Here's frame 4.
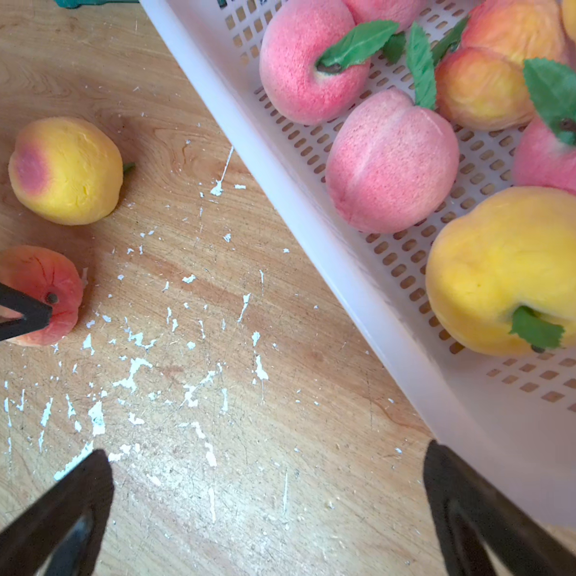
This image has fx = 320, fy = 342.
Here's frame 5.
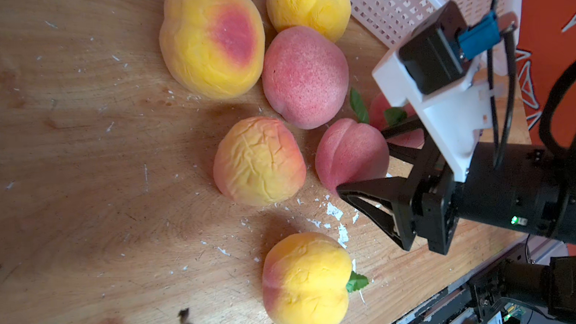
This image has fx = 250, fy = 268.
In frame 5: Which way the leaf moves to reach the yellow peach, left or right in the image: left.
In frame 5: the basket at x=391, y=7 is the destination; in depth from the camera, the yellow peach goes farther
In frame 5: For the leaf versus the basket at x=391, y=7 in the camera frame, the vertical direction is down.
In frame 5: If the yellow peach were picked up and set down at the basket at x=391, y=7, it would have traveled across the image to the right.
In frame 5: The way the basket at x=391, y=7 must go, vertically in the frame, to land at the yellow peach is down.
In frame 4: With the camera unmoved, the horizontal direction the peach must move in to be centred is left.
